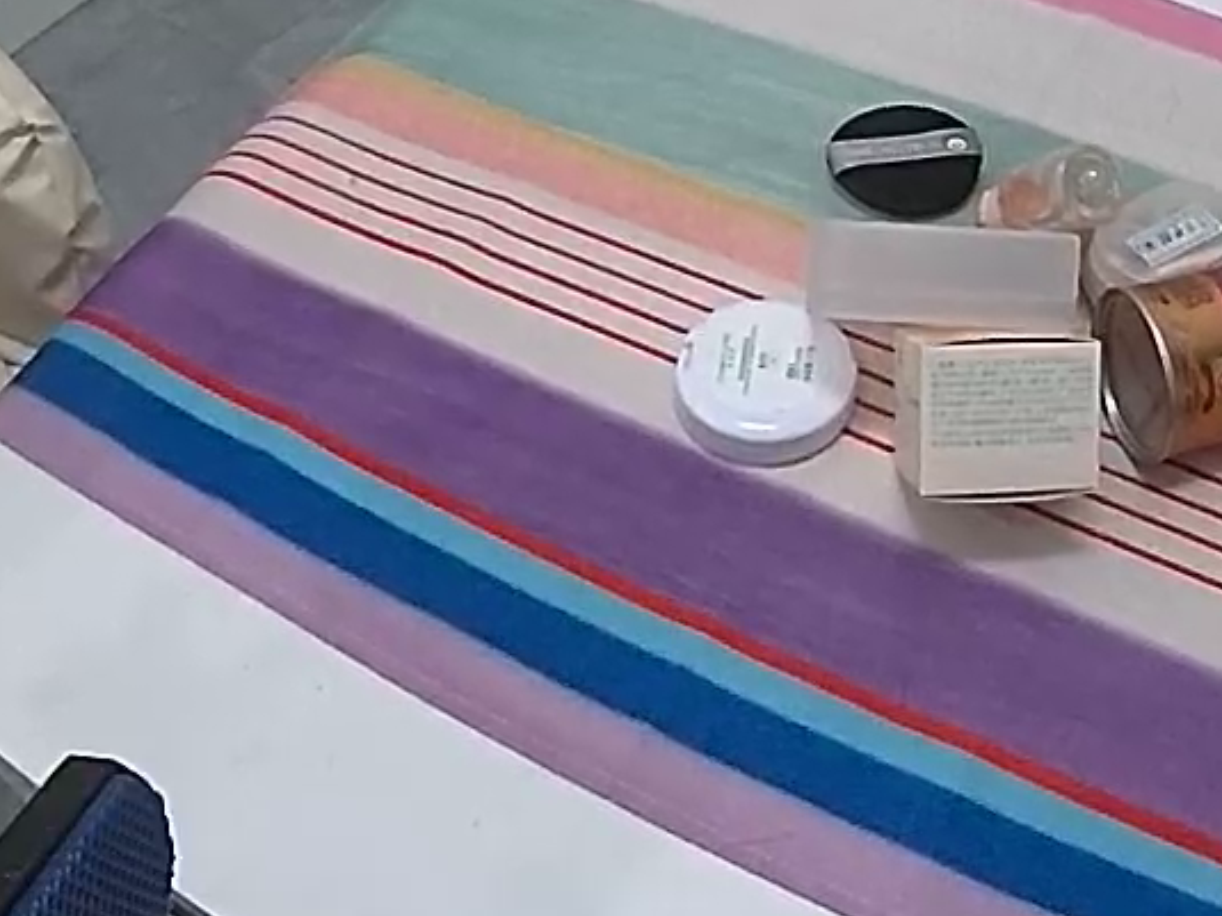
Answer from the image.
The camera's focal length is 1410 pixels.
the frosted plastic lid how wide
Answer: About 5.5 centimetres
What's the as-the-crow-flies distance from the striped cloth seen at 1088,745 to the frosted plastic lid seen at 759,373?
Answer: About 15.0 centimetres
